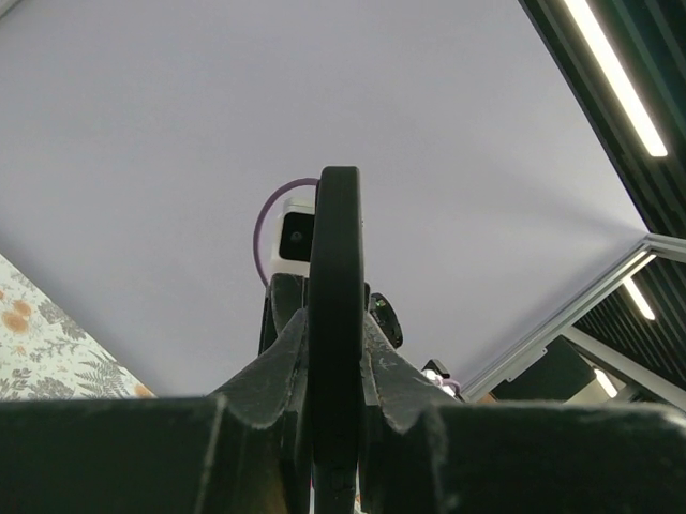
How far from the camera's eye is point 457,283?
897 mm

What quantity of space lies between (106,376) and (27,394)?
16.3cm

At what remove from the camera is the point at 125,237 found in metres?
0.80

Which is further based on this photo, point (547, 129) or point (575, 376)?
point (575, 376)

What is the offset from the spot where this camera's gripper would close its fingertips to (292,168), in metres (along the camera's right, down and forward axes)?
(-0.087, -0.175, 0.661)

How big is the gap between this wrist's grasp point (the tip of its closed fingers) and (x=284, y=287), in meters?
0.17

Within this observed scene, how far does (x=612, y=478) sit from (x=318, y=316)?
72 millimetres

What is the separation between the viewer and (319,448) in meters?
0.10

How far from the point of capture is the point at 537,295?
927 millimetres

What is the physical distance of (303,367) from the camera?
96mm

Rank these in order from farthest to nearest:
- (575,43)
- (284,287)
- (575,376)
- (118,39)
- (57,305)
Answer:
(575,43) → (575,376) → (57,305) → (118,39) → (284,287)

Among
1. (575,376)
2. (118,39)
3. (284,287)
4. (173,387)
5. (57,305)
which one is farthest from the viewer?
(575,376)

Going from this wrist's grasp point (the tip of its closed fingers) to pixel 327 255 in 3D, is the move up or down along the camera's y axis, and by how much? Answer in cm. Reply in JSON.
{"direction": "up", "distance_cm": 2.1}

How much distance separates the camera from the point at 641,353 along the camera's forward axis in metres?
4.62

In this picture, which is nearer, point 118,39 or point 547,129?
point 118,39

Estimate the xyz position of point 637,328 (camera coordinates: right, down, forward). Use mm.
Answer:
(2835, 687, 4387)

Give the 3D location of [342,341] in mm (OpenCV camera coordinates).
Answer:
(0, 18, 99)

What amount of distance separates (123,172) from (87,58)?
0.604 ft

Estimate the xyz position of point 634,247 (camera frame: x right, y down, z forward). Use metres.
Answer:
(0.593, -0.019, 0.931)

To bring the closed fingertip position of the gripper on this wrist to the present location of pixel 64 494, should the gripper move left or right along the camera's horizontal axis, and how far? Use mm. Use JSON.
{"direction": "left", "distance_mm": 17}

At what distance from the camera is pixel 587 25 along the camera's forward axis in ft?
7.70

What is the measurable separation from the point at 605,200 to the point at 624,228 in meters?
0.08

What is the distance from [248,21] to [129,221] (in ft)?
1.27

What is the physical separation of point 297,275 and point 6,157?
69.1 centimetres

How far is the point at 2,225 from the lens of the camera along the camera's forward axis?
2.513ft

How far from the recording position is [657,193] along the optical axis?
2.84 meters
